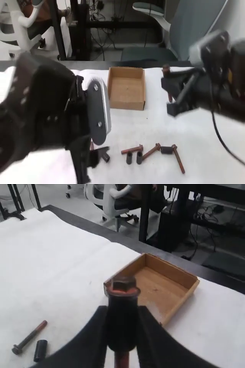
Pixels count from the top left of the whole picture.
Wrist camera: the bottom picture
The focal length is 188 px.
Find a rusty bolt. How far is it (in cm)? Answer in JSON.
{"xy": [121, 285], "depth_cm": 10.6}
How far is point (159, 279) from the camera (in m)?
0.477
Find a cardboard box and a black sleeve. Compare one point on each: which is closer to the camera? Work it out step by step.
Cardboard box: pixel (162, 284), depth ≈ 46.3 cm
Black sleeve: pixel (121, 310), depth ≈ 10.3 cm
Depths: 10.3 < 46.3
Answer: black sleeve
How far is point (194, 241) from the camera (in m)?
1.868
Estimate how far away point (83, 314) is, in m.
0.396
